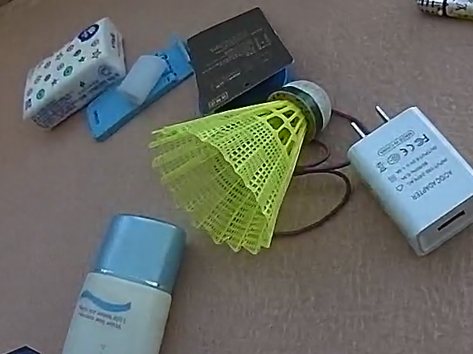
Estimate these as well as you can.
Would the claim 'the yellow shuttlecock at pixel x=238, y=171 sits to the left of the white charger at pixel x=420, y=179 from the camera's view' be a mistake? No
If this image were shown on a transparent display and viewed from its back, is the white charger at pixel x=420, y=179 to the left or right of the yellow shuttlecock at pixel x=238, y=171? Left
